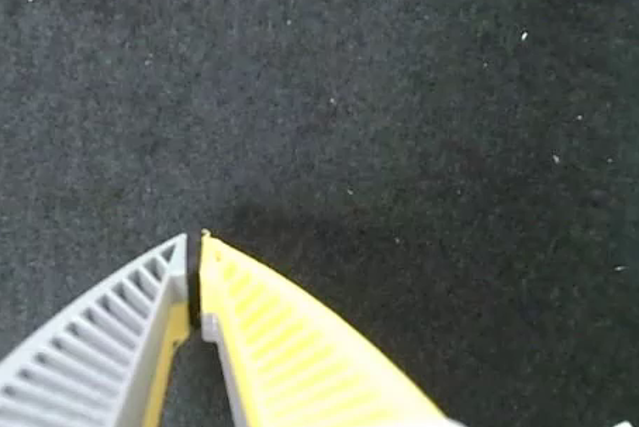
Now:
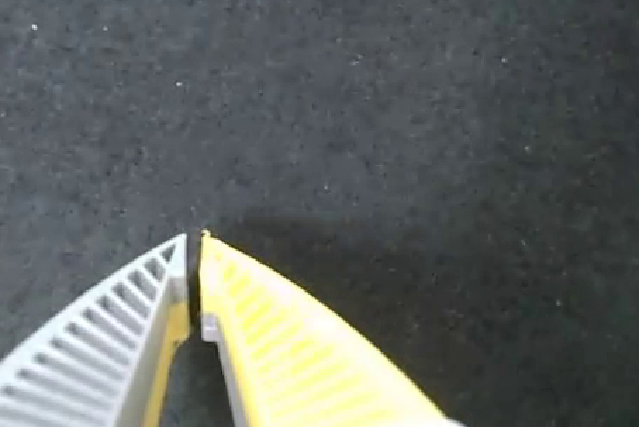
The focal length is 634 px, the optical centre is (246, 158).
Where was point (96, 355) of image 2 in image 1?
on the gripper
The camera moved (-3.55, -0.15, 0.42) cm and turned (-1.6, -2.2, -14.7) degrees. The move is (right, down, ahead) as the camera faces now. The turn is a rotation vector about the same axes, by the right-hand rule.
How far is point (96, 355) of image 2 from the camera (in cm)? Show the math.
Same point in image 1: it moves with the camera, so can't triangulate
Estimated depth ≈ 9.9 cm
